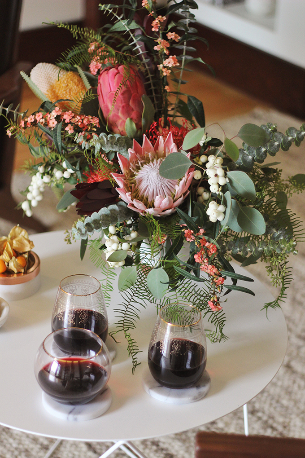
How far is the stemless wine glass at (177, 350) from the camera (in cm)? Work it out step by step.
Edges: (177, 302), (177, 388)
Physical size ≈ 12.7 cm
Size in pixels = 388 − 302 = 86 px
Focal length ≈ 960 px
Distance from the camera = focal length × physical size / size in pixels = 960 × 12.7 / 86 = 141.8 cm
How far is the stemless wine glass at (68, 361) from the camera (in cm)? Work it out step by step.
Edges: (72, 327), (72, 404)
Physical size ≈ 11.1 cm
Size in pixels = 404 − 327 = 77 px
Distance from the camera = focal length × physical size / size in pixels = 960 × 11.1 / 77 = 138.4 cm
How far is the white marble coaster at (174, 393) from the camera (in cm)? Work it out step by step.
Edges: (142, 384), (209, 387)
Physical size ≈ 10.1 cm
Size in pixels = √((209 − 142)² + (387 − 384)²) = 67 px
Distance from the camera = focal length × physical size / size in pixels = 960 × 10.1 / 67 = 144.7 cm
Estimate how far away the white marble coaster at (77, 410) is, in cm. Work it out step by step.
Edges: (43, 406), (111, 402)
Physical size ≈ 9.9 cm
Size in pixels = √((111 − 43)² + (406 − 402)²) = 68 px
Distance from the camera = focal length × physical size / size in pixels = 960 × 9.9 / 68 = 139.8 cm
